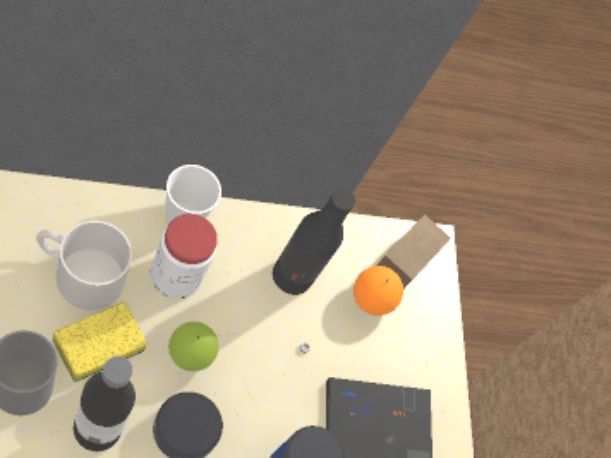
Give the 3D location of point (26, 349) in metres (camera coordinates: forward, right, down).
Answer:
(1.201, -0.344, 0.149)

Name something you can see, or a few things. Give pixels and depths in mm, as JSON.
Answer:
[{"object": "cup", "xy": [191, 192], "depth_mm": 1375}]

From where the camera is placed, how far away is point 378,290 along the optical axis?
1.351 metres

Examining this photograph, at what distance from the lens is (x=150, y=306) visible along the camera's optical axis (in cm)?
131.2

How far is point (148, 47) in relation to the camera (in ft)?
5.306

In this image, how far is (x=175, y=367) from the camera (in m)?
1.284

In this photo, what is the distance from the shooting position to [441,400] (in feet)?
4.502

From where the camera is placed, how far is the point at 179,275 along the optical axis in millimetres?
1256

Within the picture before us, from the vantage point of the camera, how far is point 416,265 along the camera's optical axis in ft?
4.588

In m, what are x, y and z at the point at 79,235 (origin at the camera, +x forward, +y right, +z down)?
(1.273, -0.294, 0.009)

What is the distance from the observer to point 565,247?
2.463m
